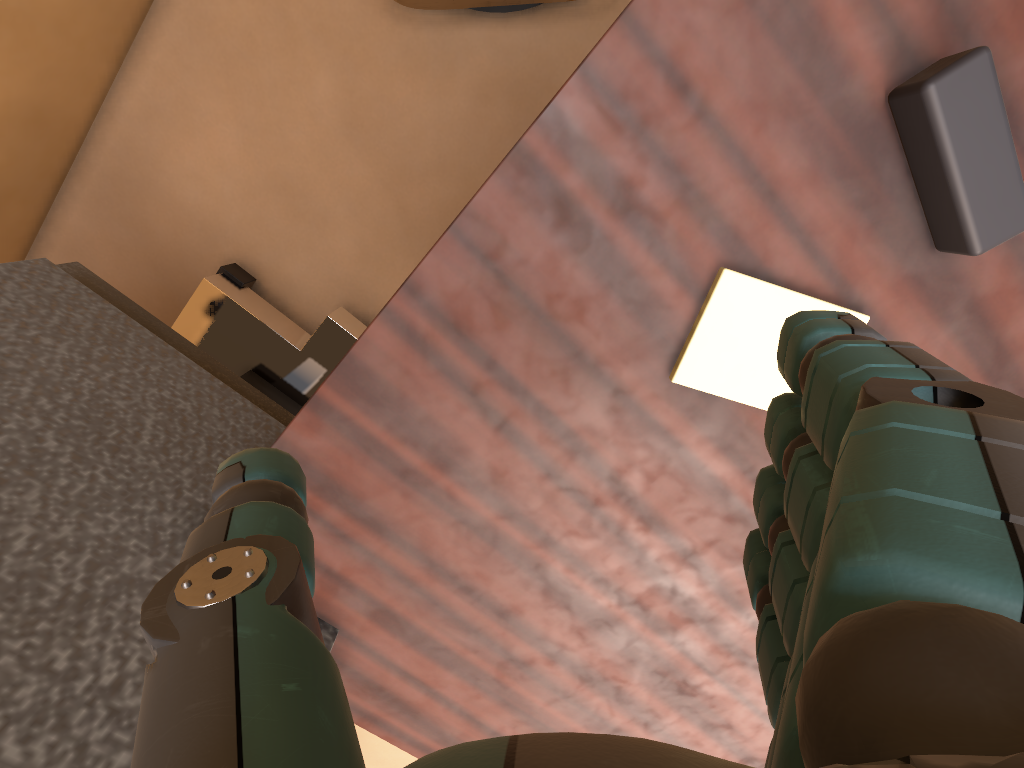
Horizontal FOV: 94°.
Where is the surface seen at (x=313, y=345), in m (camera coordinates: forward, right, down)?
(1.064, -0.445, -0.086)

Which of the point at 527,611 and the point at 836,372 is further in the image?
the point at 527,611

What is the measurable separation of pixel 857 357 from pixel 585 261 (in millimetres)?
287

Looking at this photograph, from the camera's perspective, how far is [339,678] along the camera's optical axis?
96 mm

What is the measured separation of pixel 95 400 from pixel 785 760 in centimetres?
67.3

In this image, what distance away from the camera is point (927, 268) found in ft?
1.232

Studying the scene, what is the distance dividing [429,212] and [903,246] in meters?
0.910

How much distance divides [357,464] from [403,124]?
0.853 meters

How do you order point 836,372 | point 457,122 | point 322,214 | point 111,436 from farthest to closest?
point 322,214, point 457,122, point 111,436, point 836,372

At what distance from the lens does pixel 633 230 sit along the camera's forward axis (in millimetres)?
367

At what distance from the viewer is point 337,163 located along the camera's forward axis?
1.044 metres

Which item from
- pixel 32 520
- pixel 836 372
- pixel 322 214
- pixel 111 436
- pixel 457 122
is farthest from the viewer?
pixel 322 214

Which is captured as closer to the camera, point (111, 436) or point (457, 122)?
point (111, 436)

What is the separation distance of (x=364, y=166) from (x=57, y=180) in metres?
0.680

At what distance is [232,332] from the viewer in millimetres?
1055

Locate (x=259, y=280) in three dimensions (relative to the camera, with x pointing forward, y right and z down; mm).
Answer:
(1141, -608, -249)

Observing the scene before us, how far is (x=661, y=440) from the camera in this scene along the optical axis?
0.435 meters

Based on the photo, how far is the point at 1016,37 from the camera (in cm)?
31.9

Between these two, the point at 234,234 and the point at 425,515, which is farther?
the point at 234,234

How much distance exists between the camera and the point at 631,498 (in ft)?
1.504

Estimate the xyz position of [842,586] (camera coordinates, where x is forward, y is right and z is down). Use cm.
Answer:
(5.2, 3.6, 2.2)

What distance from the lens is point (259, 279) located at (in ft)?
3.741

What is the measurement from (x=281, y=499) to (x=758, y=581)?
162mm
